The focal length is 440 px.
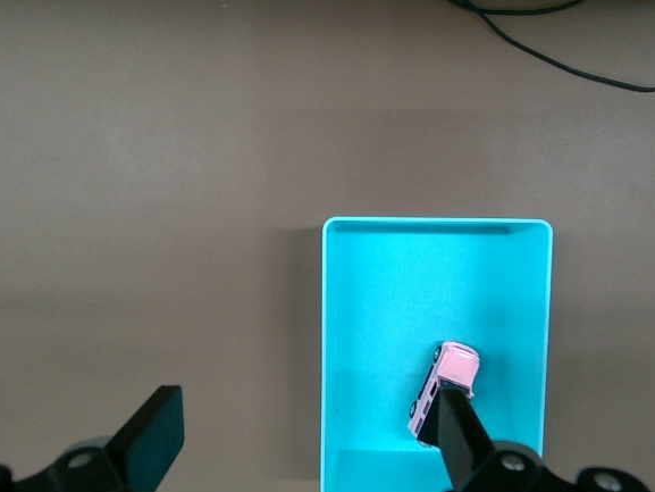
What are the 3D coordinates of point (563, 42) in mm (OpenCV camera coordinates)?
(296, -255, 530)

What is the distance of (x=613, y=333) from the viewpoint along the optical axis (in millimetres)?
556

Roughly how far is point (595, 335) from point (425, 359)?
0.224 m

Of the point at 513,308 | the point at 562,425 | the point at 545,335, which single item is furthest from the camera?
the point at 562,425

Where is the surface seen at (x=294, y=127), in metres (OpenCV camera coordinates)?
(-0.041, -0.149, 0.553)

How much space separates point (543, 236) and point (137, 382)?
53.1 cm

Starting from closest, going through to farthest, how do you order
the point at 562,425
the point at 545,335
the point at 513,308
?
1. the point at 545,335
2. the point at 513,308
3. the point at 562,425

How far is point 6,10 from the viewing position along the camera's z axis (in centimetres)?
55.8

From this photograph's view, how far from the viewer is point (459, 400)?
136 millimetres

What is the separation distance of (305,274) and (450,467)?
44.1cm

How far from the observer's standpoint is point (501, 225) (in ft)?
1.772

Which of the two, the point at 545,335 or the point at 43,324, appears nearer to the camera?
the point at 545,335

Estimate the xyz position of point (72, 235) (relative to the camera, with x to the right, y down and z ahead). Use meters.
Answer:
(-0.330, -0.013, 0.577)

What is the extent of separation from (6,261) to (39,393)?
0.180 m

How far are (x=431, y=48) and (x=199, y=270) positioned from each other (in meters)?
0.408

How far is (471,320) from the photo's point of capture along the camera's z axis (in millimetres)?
563

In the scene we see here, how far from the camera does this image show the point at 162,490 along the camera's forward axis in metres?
0.601

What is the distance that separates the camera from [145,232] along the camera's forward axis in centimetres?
57.3

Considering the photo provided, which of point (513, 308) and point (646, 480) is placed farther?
point (646, 480)

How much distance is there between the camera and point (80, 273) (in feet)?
1.905

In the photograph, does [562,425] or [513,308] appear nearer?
[513,308]

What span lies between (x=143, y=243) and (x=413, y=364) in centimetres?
38.4

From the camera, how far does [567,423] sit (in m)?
0.568
